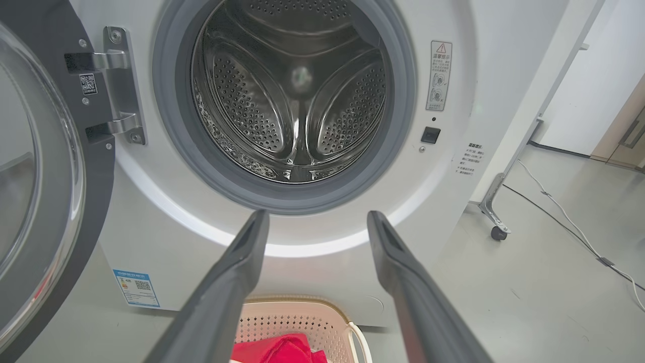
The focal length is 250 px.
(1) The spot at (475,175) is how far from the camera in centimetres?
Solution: The picture puts the spot at (475,175) at a depth of 33.9 centimetres.
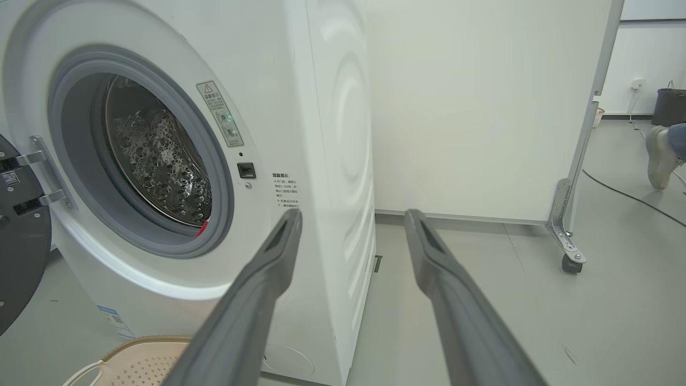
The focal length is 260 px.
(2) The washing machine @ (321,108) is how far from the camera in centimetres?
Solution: The picture puts the washing machine @ (321,108) at a depth of 32.5 centimetres.
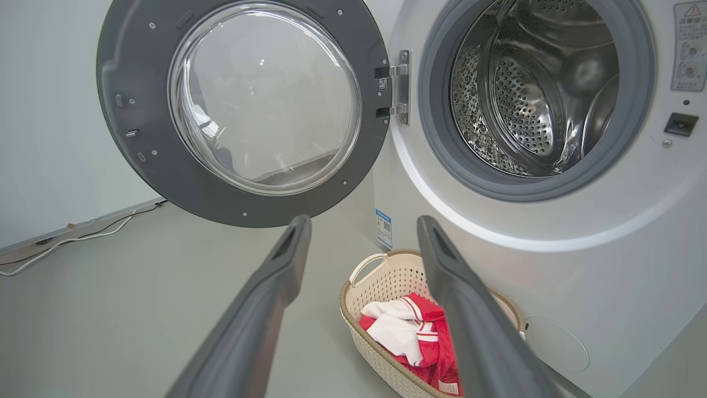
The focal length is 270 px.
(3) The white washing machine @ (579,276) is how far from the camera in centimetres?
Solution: The picture puts the white washing machine @ (579,276) at a depth of 37.7 centimetres.
